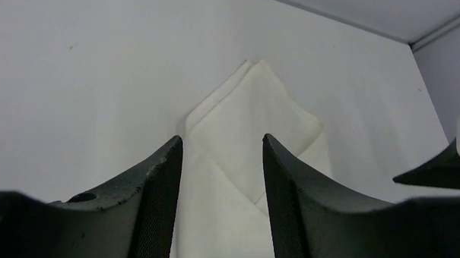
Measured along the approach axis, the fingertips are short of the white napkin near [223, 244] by 14mm.
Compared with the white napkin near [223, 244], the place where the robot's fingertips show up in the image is higher.
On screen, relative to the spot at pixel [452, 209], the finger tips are higher.
